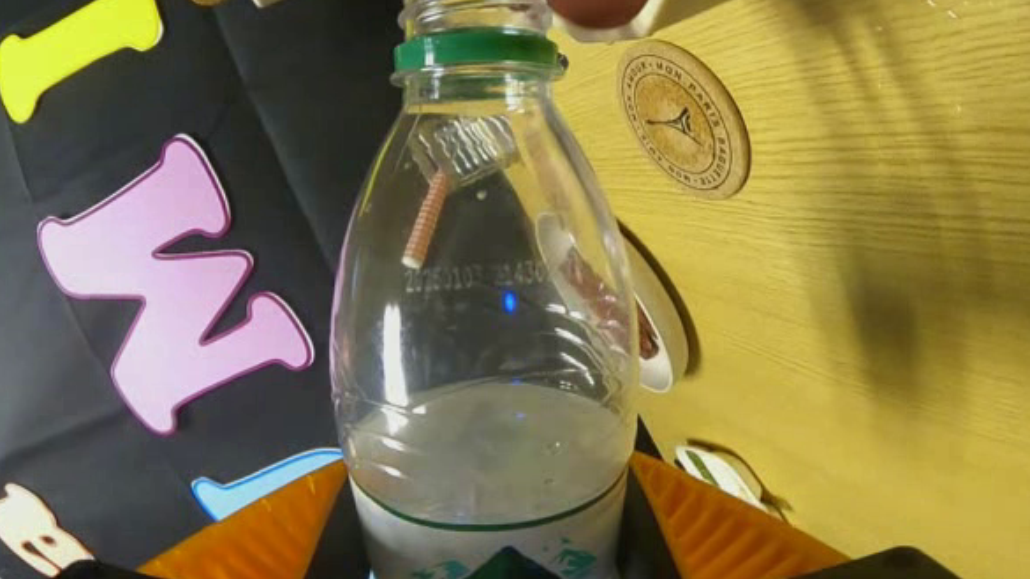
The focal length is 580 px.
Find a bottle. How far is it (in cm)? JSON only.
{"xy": [479, 331], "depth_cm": 9.1}
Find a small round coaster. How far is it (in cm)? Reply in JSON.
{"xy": [684, 117], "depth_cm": 28.1}
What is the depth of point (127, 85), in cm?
62.3
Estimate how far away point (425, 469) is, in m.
0.090
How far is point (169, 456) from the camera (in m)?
0.613
